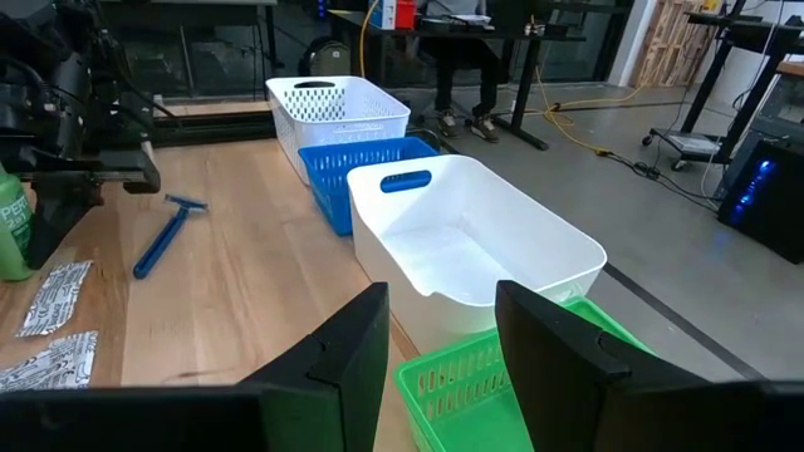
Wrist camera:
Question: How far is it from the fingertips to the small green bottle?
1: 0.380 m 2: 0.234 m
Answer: 1: 0.380 m

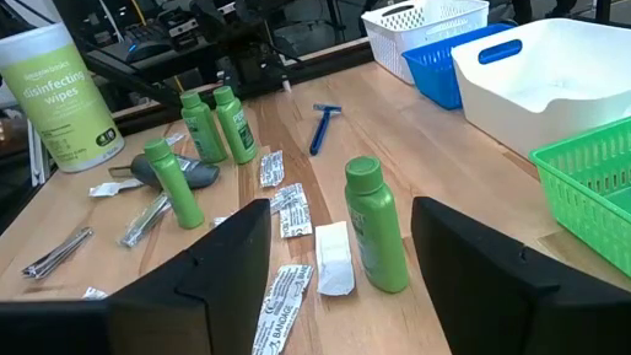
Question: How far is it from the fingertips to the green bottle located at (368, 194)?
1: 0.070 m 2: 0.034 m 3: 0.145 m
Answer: 3: 0.145 m

